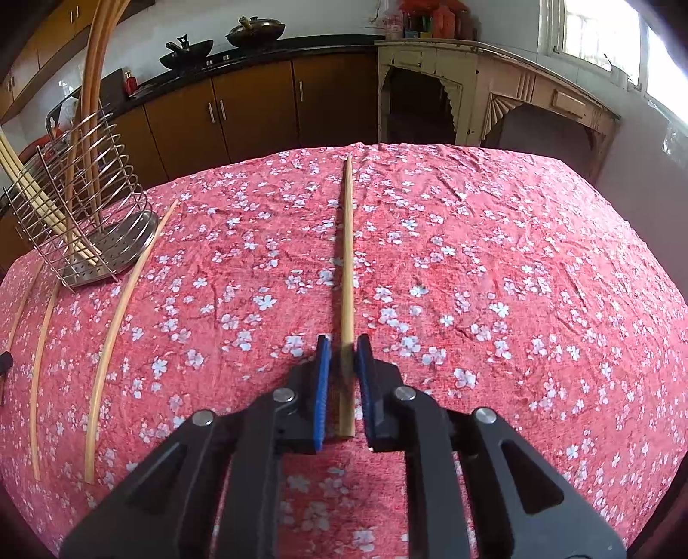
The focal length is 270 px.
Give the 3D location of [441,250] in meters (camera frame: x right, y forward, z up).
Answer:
(0.069, 0.175, 0.021)

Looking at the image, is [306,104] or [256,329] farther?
[306,104]

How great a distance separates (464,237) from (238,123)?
1259 millimetres

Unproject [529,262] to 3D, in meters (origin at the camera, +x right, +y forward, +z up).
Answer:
(0.144, 0.167, 0.014)

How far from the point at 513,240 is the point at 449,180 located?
9.6cm

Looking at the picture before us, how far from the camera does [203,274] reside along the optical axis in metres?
0.166

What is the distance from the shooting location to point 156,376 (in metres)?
0.116

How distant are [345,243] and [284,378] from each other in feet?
0.317

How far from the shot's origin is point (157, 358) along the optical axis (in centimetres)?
12.3

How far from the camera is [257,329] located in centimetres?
13.8

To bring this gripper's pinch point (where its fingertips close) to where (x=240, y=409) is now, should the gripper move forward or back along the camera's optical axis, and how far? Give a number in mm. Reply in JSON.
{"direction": "back", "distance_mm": 20}

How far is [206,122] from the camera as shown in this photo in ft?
3.197

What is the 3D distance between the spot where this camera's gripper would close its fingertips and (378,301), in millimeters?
37

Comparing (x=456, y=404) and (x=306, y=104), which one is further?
(x=306, y=104)

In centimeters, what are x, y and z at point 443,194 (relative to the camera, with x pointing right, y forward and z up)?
(9.3, 22.6, 8.1)

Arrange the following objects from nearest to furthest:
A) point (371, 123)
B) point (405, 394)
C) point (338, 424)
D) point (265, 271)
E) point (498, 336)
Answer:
point (405, 394) → point (338, 424) → point (498, 336) → point (265, 271) → point (371, 123)

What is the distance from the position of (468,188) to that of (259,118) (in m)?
1.182

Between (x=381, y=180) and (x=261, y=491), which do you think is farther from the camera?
(x=381, y=180)

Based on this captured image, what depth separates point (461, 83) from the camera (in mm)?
456

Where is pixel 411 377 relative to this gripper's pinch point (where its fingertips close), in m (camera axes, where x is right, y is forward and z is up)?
(0.032, -0.010, -0.010)

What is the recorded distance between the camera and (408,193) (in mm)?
224

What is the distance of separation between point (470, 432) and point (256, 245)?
17.1 centimetres

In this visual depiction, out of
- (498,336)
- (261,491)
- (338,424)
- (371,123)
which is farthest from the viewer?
(371,123)

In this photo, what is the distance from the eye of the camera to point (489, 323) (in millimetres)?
136

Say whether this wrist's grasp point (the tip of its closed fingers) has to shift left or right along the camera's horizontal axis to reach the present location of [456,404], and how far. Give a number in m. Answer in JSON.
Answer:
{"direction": "right", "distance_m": 0.053}

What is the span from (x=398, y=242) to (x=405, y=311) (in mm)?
58

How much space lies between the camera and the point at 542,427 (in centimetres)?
9.2
